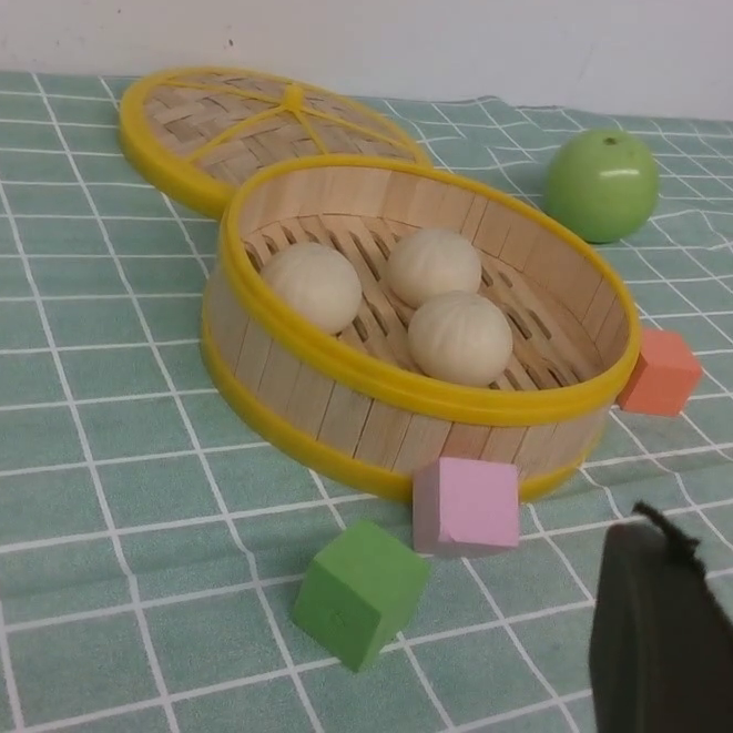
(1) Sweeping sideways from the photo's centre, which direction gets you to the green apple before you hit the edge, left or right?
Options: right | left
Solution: right
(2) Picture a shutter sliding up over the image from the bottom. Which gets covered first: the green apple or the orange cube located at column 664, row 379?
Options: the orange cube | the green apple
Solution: the orange cube
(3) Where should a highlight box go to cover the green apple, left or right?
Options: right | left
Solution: right
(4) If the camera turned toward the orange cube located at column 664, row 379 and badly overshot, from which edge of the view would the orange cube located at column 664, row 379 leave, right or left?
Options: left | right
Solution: left
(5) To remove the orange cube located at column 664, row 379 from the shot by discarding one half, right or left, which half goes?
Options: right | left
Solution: right
